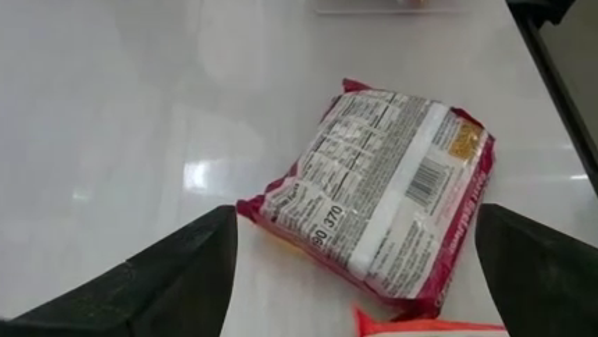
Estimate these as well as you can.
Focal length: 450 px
**Question:** Estimate depth: pixel <565, 332>. (in centimeters) Format: JSON
**Answer:** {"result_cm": 7.3}

**Question:** Okay, pixel <7, 9> versus the red packet at pixel <378, 195>: which one's closer to the camera? Format: JSON
**Answer:** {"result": "red packet at pixel <378, 195>"}

**Question:** From the camera's point of view, is pixel <135, 185> more than 48 centimetres away? Format: JSON
**Answer:** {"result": false}

**Question:** How far away does pixel <4, 135> sit from the point where this was shot? (in centimeters) Format: JSON
**Answer:** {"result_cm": 28.8}

